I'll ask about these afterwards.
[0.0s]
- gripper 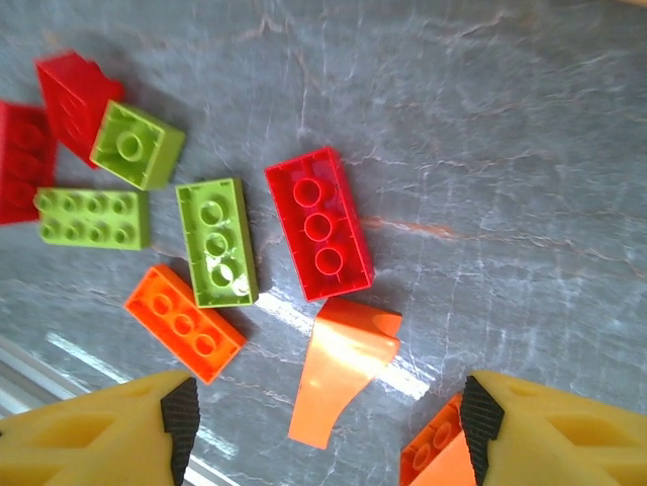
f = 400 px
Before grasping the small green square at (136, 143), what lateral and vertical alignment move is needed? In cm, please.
Roughly 9.5 cm left and 3.0 cm up.
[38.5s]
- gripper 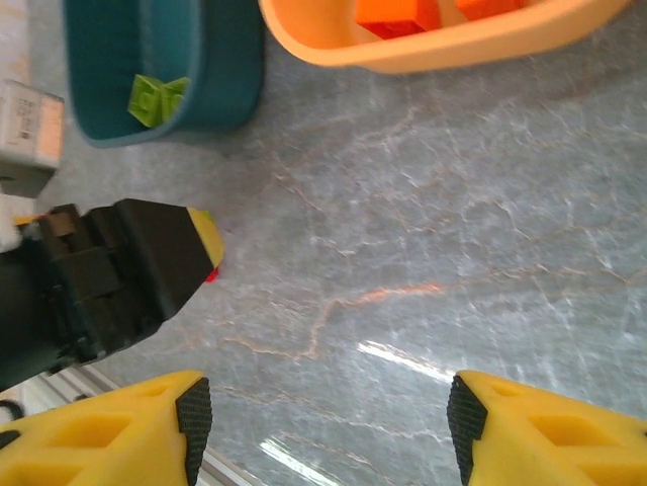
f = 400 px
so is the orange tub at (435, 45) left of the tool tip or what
no
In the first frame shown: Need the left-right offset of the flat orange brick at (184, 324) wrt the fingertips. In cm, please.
That's 7.9 cm left.
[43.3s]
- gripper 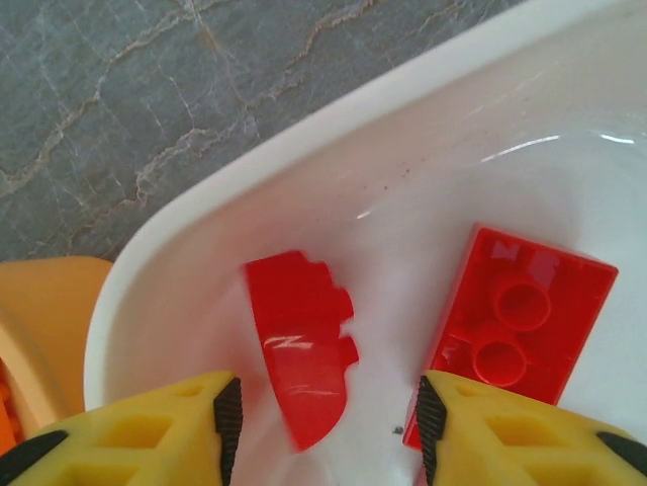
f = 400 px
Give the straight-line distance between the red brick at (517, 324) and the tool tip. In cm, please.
About 5.0 cm from the red brick at (517, 324).
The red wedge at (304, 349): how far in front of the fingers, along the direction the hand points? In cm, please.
1.1 cm forward.
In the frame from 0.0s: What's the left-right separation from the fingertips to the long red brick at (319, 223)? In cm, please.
Probably 0.4 cm left.
